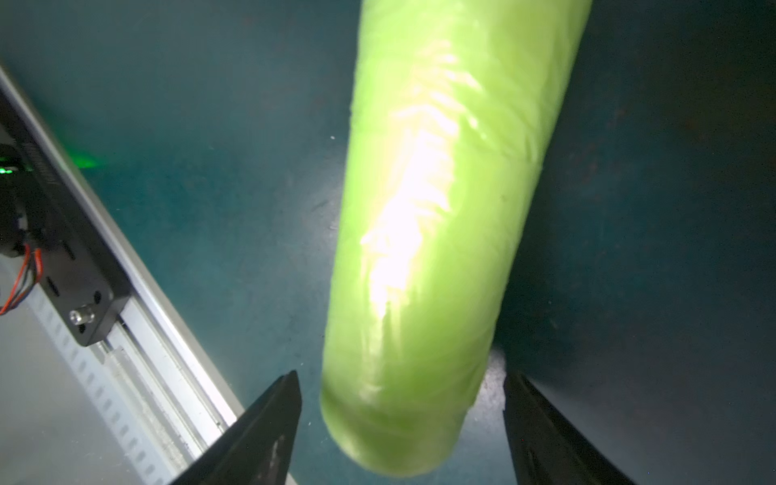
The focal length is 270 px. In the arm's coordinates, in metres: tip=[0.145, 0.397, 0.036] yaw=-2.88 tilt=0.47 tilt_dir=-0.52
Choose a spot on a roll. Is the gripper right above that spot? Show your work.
Roll: pixel (437, 235)
Going straight down, the gripper lands at: (406, 396)
Offset right in the picture: about 0.013 m
Offset up in the picture: about 0.057 m
Picture right, in the arm's axes = (cos(yaw), sin(yaw)) = (cos(-2.88), sin(-2.88)) = (-0.966, -0.259)
Picture up, in the arm's axes = (-sin(yaw), cos(yaw)) = (0.259, -0.966)
Move = offset right * picture right + offset up * picture up = 0.013 * (-0.966, -0.259) + 0.057 * (0.259, -0.966) = (0.002, -0.058) m
Goal = tip + move = (0.145, 0.397) + (0.002, -0.058) = (0.147, 0.339) m
Length of the move = sqrt(0.002^2 + (-0.058)^2) = 0.058 m
Lined up (within 0.02 m)? 0.058 >= 0.02, so no
